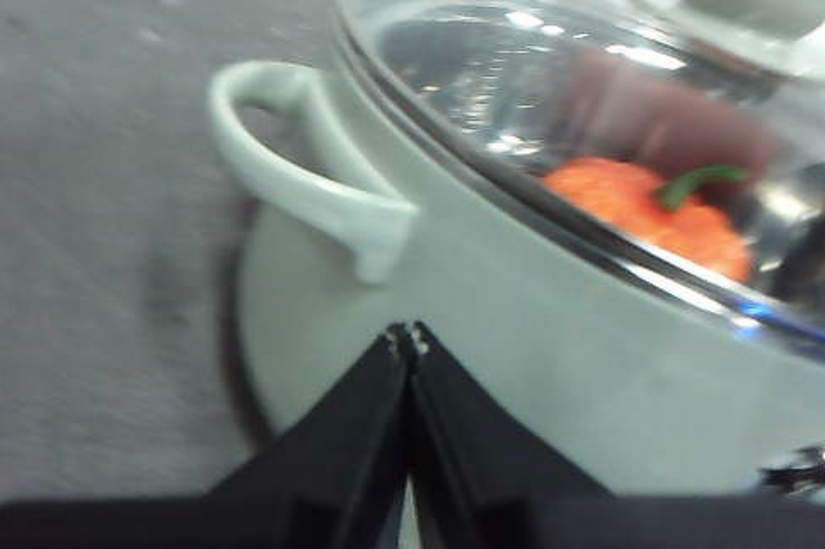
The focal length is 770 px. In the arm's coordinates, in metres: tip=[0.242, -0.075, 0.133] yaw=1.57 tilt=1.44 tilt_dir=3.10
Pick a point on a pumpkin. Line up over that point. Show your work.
Pumpkin: at (650, 213)
Going straight down, the gripper lands: below the image
Offset right in the image: about 0.100 m
Offset up in the image: about 0.137 m
Image right, in the arm's axes = (cos(yaw), sin(yaw)) = (cos(1.57), sin(1.57)) = (0.001, 1.000)
Image up, in the arm's axes = (-sin(yaw), cos(yaw)) = (-1.000, 0.001)
Move = offset right * image right + offset up * image up = 0.100 * (0.001, 1.000) + 0.137 * (-1.000, 0.001) = (-0.137, 0.100) m
Target = tip + move = (0.242, -0.075) + (-0.137, 0.100) = (0.105, 0.025) m
Distance to move = sqrt((-0.137)^2 + 0.100^2) = 0.170 m
Lined up before moving (within 0.02 m)? 0.170 >= 0.02, so no
